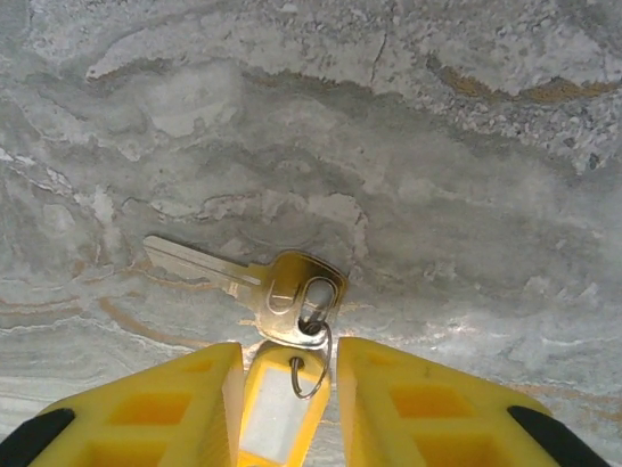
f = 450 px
Suppose the gripper picks items starting from the bottom of the frame and working up. Which of the yellow tag seen at (272, 422) or the key seen at (262, 285) does it pick first?
Answer:
the yellow tag
If the photo were a map with north at the top, would the key seen at (262, 285) be north of the yellow tag seen at (272, 422)?
Answer:
yes
